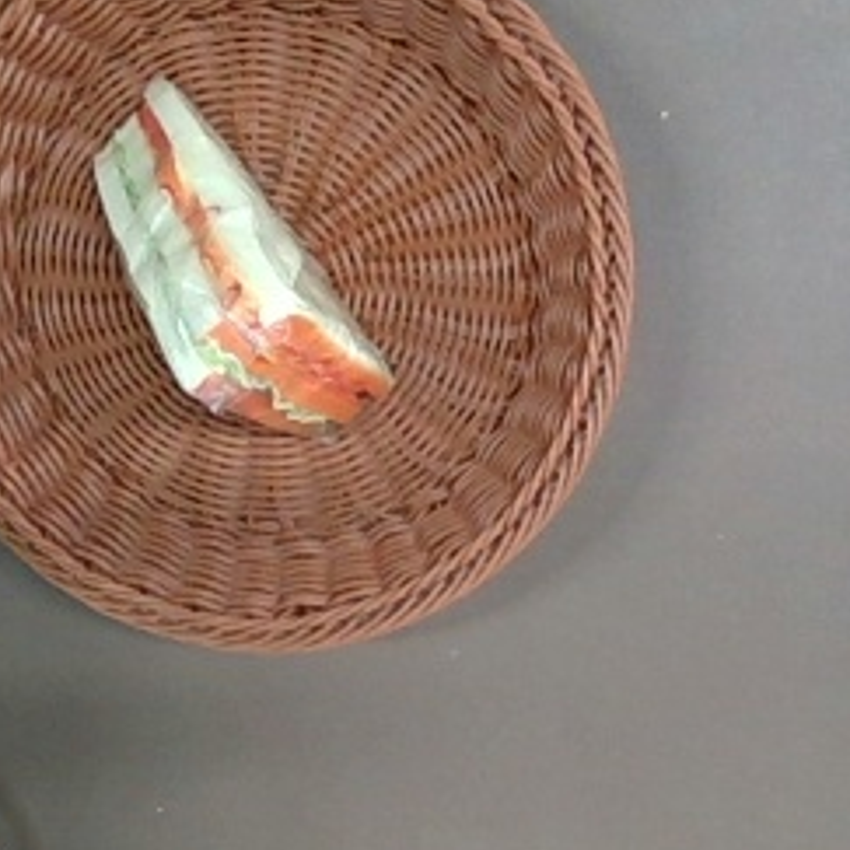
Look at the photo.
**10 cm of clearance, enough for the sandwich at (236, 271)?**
Yes

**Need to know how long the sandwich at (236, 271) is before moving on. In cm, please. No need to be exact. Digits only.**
15

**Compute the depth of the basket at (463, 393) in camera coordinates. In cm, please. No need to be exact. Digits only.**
57

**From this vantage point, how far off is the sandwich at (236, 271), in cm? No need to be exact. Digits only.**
46

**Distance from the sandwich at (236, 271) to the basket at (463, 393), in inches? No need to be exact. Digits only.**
5

